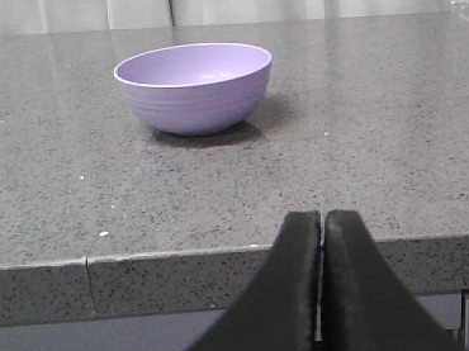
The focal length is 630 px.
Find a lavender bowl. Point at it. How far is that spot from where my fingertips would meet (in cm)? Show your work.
Where the fingertips would meet: at (324, 257), depth ≈ 12.0 cm
Lavender bowl: at (188, 89), depth ≈ 48.1 cm
Ahead = object depth − fingertip depth = 48.1 − 12.0 = 36.1 cm
Right of the fingertips ≈ -10.4 cm
Down from the fingertips ≈ -3.8 cm
Straight-line distance = √(ahead² + right² + down²) = √(36.1² + (-10.4)² + (-3.8)²) = 37.8 cm
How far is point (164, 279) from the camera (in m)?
0.372
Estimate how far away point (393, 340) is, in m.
0.075
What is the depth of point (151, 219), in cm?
40.7
